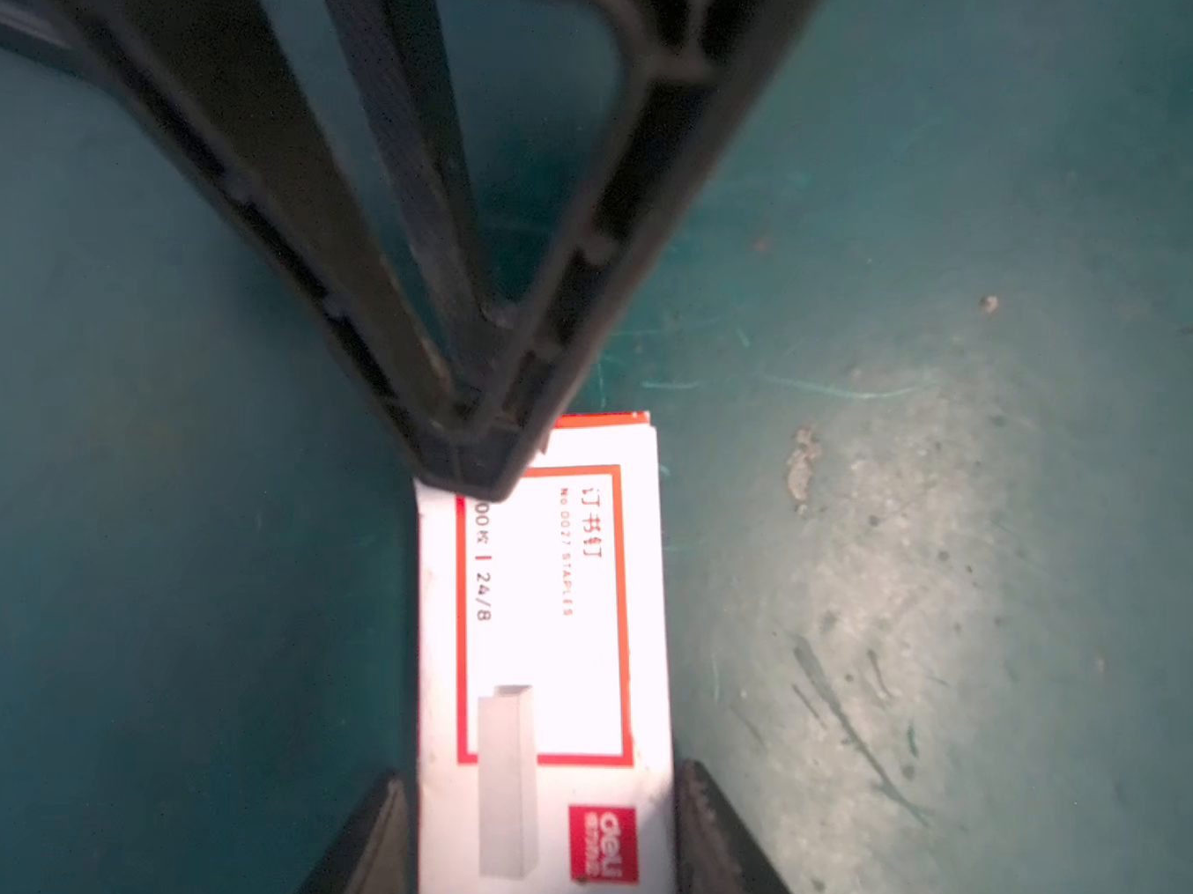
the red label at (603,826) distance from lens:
92 millimetres
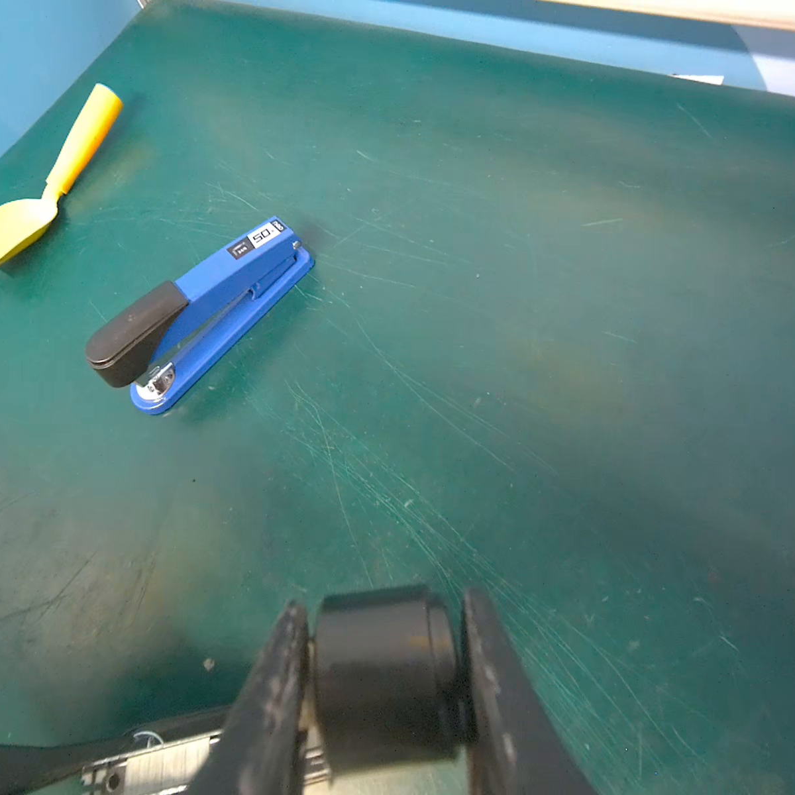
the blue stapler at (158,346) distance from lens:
270 millimetres
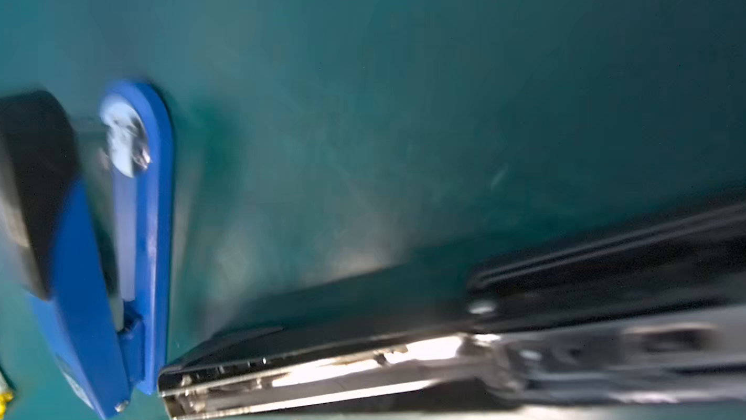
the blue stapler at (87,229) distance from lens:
135 millimetres
